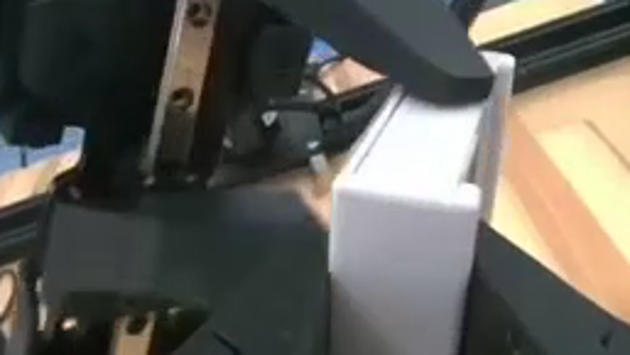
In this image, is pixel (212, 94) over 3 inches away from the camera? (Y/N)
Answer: Y
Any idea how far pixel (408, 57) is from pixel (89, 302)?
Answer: Somewhere around 9.1 centimetres.
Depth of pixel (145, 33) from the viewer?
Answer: 17.2 centimetres, roughly.
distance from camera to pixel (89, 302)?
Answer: Estimated at 16.6 centimetres.
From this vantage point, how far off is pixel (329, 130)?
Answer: The depth is 68.1 centimetres.
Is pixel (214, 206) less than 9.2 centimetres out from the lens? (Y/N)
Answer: N
